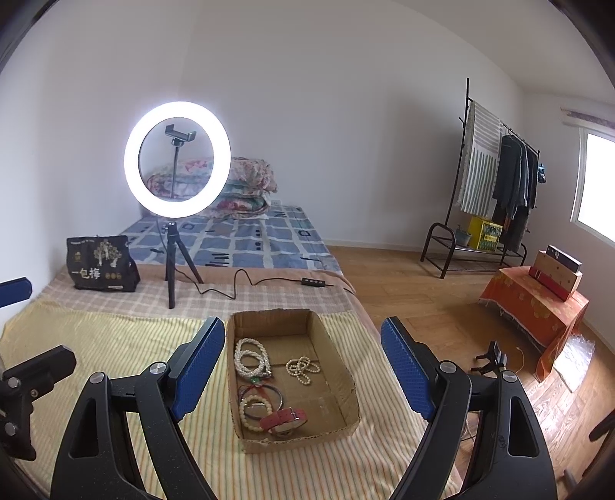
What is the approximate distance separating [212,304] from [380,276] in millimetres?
1243

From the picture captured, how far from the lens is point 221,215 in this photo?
1237 millimetres

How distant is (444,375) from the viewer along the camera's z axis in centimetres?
6.6

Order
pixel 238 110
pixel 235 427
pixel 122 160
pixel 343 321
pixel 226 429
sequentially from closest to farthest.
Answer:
pixel 235 427 → pixel 226 429 → pixel 343 321 → pixel 122 160 → pixel 238 110

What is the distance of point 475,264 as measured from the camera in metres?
1.968

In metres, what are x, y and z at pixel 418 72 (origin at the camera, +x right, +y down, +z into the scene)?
(0.979, -1.552, 1.368)

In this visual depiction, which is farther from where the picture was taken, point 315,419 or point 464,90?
point 464,90

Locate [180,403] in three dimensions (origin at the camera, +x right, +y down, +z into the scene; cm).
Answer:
(-4.2, 5.1, 6.2)

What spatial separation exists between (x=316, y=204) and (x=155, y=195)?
143.5cm

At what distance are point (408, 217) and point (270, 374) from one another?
76.29 inches

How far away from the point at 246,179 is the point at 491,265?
2.593 metres

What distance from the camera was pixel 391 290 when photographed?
4.513ft

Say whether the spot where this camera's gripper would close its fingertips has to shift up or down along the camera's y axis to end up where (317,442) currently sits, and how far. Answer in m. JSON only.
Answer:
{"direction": "down", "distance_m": 0.217}

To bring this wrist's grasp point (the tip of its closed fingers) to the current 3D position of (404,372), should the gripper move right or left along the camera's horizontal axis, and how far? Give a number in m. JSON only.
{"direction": "right", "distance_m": 0.042}

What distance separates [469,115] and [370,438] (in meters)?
2.115

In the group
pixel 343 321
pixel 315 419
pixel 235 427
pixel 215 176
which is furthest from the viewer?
pixel 343 321

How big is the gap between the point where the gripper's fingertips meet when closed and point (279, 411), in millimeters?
208

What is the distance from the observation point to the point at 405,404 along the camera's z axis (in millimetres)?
325

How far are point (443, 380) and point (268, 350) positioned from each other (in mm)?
401

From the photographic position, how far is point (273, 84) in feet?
4.429

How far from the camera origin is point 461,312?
3.928ft

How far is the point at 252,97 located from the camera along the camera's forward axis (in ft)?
4.501

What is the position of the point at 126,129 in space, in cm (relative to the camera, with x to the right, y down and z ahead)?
(-83.9, -60.0, 77.2)

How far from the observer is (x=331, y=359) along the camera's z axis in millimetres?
377

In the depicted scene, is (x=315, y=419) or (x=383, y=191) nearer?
(x=315, y=419)

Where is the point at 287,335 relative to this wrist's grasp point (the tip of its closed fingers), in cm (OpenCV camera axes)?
(-3.2, 12.7, 33.9)

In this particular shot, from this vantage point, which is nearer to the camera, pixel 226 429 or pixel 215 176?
pixel 226 429
